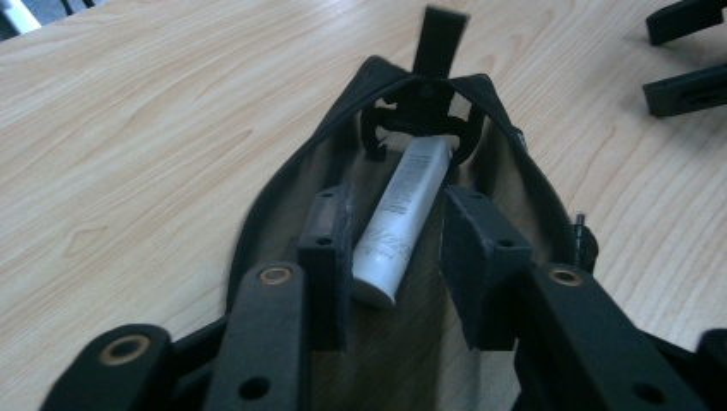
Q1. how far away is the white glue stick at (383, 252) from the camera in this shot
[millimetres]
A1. The white glue stick at (383, 252) sits about 160 millimetres away.

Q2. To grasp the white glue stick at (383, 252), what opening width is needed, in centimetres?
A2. roughly 2.2 centimetres

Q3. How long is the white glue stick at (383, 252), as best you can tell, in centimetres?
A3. Best guess, 8.9 centimetres.

